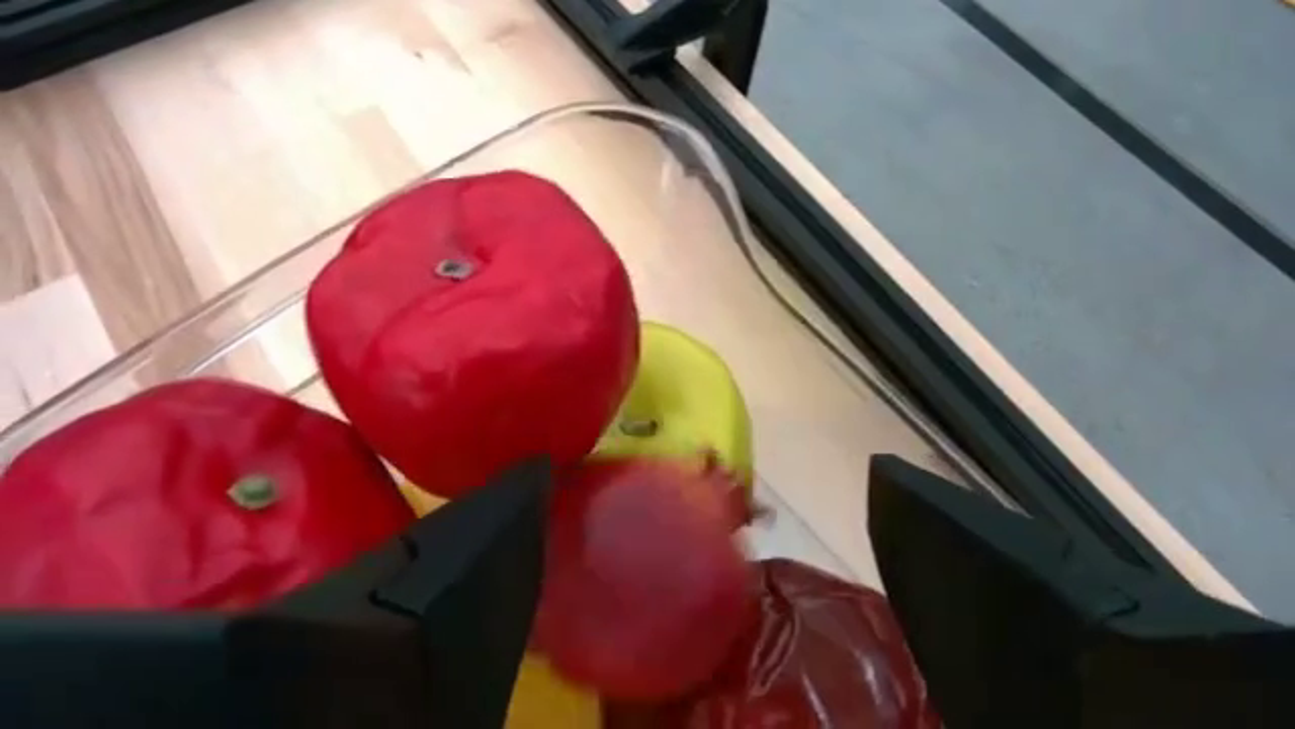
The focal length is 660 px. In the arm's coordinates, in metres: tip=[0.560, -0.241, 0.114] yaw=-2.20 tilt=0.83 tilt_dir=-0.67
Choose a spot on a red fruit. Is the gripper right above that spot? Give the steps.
Red fruit: pixel (646, 574)
Going straight down, the gripper lands at: (693, 521)
Gap right in the picture ≈ -0.010 m
Gap up in the picture ≈ -0.011 m
Picture right, in the arm's axes = (cos(yaw), sin(yaw)) = (cos(-2.20), sin(-2.20)) = (-0.589, -0.808)
Picture up, in the arm's axes = (-sin(yaw), cos(yaw)) = (0.808, -0.589)
Move = gap right * picture right + gap up * picture up = -0.010 * (-0.589, -0.808) + (-0.011) * (0.808, -0.589) = (-0.003, 0.015) m
New position = tip + move = (0.560, -0.241) + (-0.003, 0.015) = (0.557, -0.226) m
Length of the move = sqrt((-0.003)^2 + 0.015^2) = 0.015 m
Lined up (within 0.02 m)? 0.015 < 0.02, so yes
